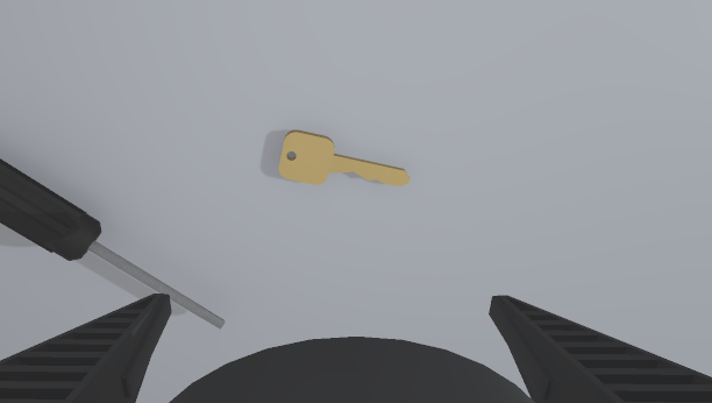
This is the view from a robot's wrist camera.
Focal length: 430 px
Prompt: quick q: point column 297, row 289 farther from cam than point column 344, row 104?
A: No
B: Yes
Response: B: Yes

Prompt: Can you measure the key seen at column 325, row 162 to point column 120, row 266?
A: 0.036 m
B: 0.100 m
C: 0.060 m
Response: B: 0.100 m

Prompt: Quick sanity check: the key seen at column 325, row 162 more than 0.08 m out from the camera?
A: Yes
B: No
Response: A: Yes

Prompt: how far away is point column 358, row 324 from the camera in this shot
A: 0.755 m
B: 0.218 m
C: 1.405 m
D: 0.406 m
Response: B: 0.218 m

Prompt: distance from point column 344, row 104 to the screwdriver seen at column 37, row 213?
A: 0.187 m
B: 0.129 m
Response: B: 0.129 m

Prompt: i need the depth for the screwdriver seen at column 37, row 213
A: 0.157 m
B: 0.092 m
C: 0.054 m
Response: A: 0.157 m

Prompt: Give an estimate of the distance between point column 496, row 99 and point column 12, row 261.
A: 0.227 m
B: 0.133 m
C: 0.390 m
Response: A: 0.227 m

